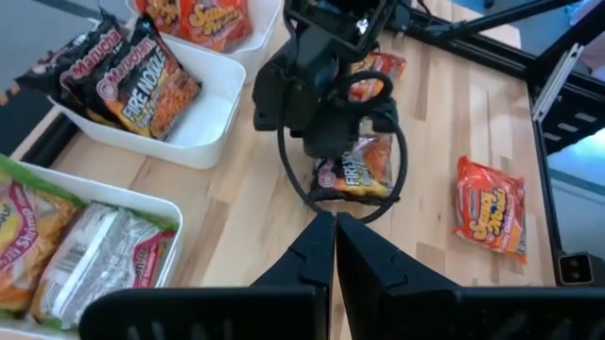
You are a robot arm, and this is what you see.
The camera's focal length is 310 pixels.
Can you tell how far point column 591, row 59 is from the camera, in cm? Digits only.
72.4

Can you tell how far point column 142, row 163 is from the camera, in cm? Digits only.
40.4

Can you tell how far point column 315, row 250 is from the camera, in cm? Digits only.
7.4

Can you tell how far point column 398, row 231 is from the camera, in cm? Digits only.
44.5

Can you tell how far point column 54, row 101 is from the camera, in cm? Digits only.
32.7

Can you tell how far point column 223, row 68 is from the camera, in cm? Digits only.
42.4

